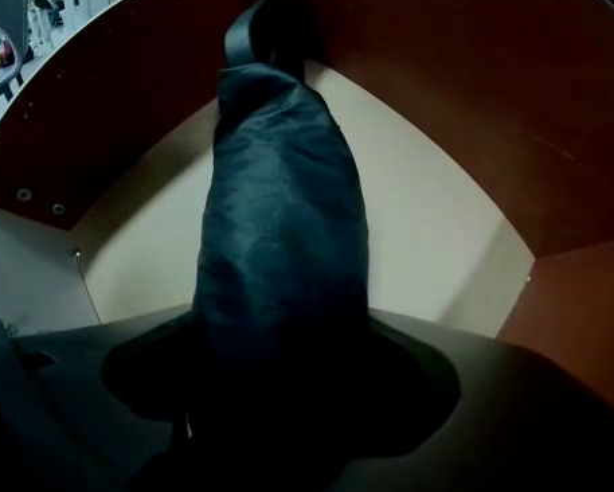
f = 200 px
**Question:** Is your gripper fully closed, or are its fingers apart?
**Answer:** Fingers apart, not fully closed

**Question:** Kindly provide the distance between the point seen at [282, 226] and pixel [313, 200]. Answer in cm.
**Answer:** 1.7

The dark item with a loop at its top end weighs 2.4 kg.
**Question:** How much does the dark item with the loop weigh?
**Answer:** 2.4 kg

**Question:** I want to know how far pixel [210, 114] is from the camera. Answer in cm.
**Answer:** 12.7

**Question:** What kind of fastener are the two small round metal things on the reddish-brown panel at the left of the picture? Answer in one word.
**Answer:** Screws

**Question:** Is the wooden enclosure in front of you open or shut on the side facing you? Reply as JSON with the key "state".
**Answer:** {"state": "open"}

